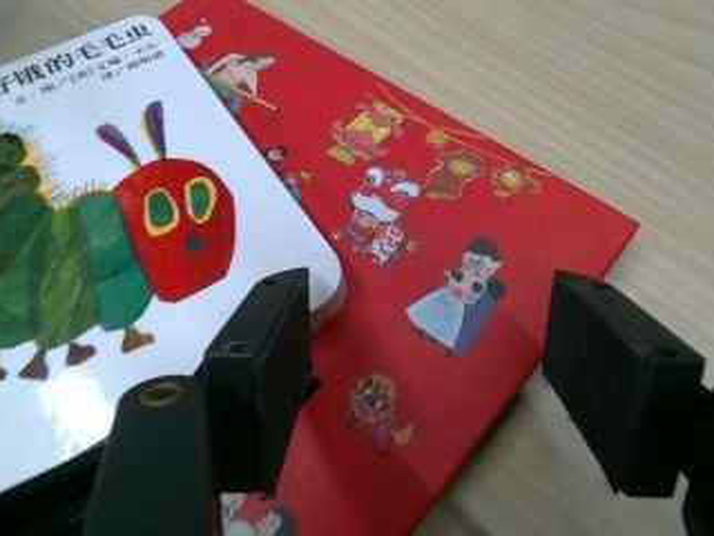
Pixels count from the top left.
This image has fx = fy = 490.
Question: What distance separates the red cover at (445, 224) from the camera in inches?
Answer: That's 5.0 inches.

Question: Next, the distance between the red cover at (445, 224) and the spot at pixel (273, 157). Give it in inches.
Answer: Looks like 2.1 inches.

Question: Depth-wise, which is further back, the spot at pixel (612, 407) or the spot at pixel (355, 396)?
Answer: The farther one is the spot at pixel (355, 396).

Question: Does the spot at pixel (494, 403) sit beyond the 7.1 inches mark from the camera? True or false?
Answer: False

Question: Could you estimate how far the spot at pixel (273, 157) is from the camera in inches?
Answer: 5.6 inches or so.

